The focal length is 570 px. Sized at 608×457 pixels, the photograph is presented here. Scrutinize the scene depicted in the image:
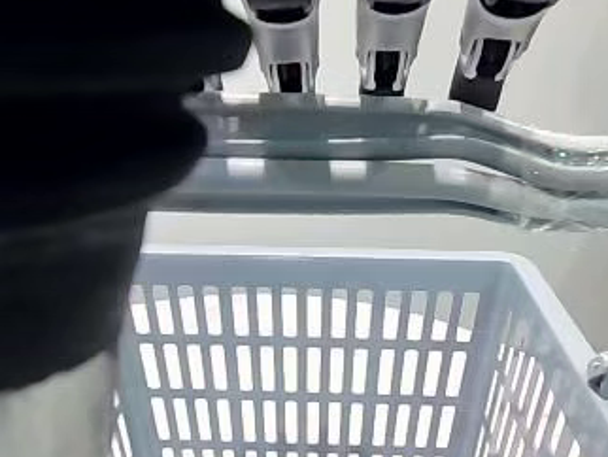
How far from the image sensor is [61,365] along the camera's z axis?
0.069 m

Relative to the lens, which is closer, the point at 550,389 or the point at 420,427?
the point at 550,389

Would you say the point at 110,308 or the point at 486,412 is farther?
the point at 486,412

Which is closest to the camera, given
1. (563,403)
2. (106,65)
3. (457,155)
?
(106,65)

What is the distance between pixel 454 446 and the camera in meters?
0.352

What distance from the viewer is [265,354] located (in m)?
0.336

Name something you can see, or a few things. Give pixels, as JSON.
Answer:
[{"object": "raised handle bar", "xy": [542, 174]}]

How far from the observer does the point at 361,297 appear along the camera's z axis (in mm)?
322

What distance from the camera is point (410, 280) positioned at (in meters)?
0.309

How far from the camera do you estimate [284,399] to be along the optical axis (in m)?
0.350

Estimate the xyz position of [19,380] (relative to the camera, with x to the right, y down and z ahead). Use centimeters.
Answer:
(-3.4, 1.8, 6.7)

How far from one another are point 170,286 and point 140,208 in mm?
269

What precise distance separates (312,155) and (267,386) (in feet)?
0.866

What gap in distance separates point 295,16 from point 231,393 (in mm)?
246

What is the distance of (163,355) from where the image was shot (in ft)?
1.062

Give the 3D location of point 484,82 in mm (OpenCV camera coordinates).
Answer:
(55, -45, 180)

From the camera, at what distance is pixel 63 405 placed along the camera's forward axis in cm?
7.3
